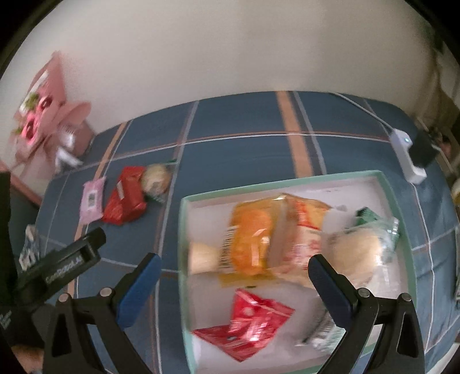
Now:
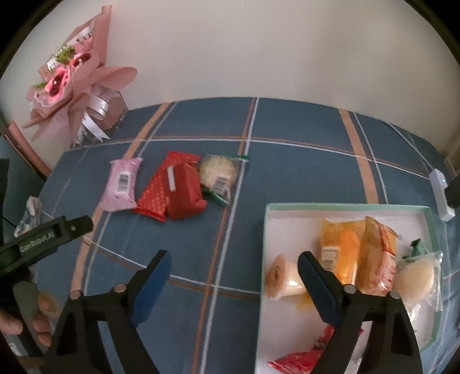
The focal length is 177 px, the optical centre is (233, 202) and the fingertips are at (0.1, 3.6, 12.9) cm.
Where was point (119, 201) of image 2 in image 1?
[91, 215]
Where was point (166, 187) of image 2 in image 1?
[119, 198]
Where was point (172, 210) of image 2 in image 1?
[125, 215]
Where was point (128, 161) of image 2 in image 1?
[95, 181]
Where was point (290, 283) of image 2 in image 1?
[194, 262]
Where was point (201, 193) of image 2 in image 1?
[143, 197]
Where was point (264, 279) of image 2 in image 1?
[182, 260]
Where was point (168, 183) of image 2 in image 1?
[118, 194]
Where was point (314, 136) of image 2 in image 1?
[246, 125]
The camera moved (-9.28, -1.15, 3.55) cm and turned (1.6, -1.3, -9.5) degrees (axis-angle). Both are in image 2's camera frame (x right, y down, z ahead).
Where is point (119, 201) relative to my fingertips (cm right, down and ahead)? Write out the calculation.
Same point in image 1: (91, 215)
Lens distortion: too large to triangulate
Depth by eye ≈ 21.5 cm
Right of the camera ≈ -16.3 cm
Down from the camera ≈ -0.1 cm
From the fingertips = (right, down, depth) - fingertips = (-16.3, -0.1, 21.5) - (0.1, 3.6, 12.9) = (-16.4, -3.7, 8.6) cm
Would the fingertips close on that exact spot? no
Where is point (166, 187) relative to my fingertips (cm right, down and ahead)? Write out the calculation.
Same point in image 1: (119, 198)
Lens distortion: too large to triangulate
Depth by eye ≈ 21.2 cm
Right of the camera ≈ -8.4 cm
Down from the camera ≈ -1.9 cm
From the fingertips = (right, down, depth) - fingertips = (-8.4, -1.9, 21.2) - (0.1, 3.6, 12.9) = (-8.5, -5.5, 8.3) cm
Would the fingertips close on that exact spot? no
